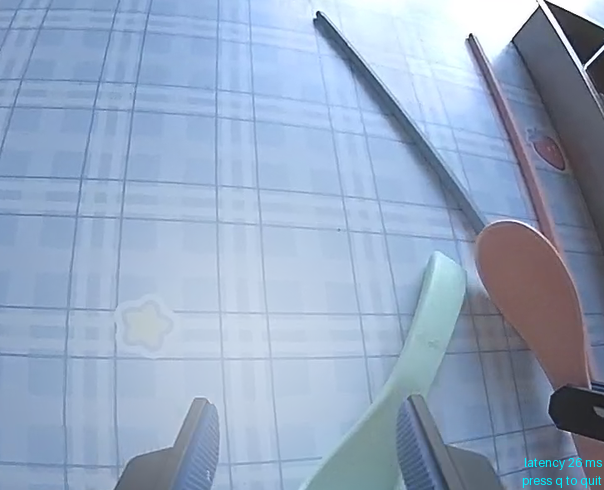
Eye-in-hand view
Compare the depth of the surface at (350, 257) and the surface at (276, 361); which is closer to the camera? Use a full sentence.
Between the surface at (350, 257) and the surface at (276, 361), the one closer to the camera is the surface at (276, 361).
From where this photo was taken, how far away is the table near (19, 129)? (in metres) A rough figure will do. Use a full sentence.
The table near (19, 129) has a depth from the camera of 0.18 metres.
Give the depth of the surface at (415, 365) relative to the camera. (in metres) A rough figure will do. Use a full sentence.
From the lens, the surface at (415, 365) is about 0.17 metres away.
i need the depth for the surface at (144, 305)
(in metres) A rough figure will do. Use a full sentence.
The surface at (144, 305) lies at roughly 0.16 metres from the camera.
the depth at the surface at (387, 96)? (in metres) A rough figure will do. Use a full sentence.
From the look of it, the surface at (387, 96) is 0.24 metres from the camera.
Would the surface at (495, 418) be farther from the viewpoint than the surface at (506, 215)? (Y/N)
N
